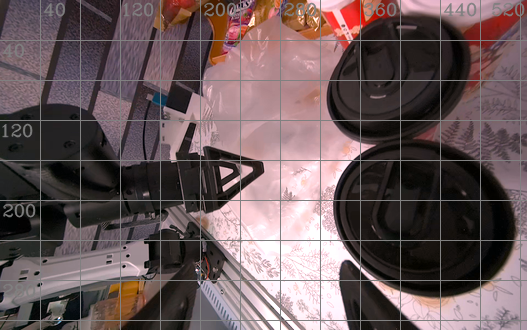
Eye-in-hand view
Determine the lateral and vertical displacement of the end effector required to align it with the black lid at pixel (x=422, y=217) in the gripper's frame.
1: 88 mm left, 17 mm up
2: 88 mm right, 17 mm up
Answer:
2
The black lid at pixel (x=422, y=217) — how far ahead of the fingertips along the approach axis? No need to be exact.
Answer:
19 mm.
